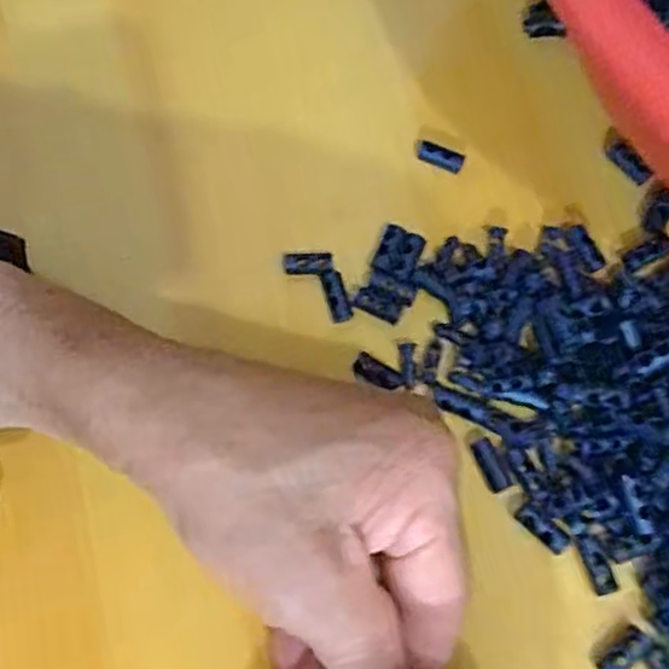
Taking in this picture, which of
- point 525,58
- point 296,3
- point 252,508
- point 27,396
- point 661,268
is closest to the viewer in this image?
point 252,508

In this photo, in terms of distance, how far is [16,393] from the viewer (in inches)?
8.88

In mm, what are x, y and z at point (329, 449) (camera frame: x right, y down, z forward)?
(-2, 29, 203)

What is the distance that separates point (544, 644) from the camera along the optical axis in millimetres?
261

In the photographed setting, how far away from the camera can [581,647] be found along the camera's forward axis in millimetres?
259

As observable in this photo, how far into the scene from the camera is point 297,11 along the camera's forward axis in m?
0.427

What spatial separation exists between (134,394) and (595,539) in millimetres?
157

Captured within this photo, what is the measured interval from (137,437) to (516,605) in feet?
0.458

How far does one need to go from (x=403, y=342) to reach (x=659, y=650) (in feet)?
0.408

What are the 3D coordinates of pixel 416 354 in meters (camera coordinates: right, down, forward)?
(0.029, 0.007, 0.282)

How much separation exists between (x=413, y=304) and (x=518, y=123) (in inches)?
11.01

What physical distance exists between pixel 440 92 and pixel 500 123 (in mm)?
48

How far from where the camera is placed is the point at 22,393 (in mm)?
224

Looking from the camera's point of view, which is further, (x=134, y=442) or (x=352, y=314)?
(x=352, y=314)

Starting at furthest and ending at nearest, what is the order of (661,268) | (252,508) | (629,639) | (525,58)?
(525,58), (661,268), (629,639), (252,508)

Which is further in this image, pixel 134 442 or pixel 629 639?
pixel 629 639

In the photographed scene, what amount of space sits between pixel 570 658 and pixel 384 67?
1.152 ft

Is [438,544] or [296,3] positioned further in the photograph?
[296,3]

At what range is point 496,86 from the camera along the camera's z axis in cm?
49.6

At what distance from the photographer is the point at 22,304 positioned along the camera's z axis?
22.5cm

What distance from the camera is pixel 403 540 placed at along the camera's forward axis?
0.209 m

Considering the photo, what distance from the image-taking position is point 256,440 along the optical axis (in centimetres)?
20.0

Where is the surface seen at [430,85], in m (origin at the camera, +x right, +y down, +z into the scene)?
(0.062, -0.164, 0.496)
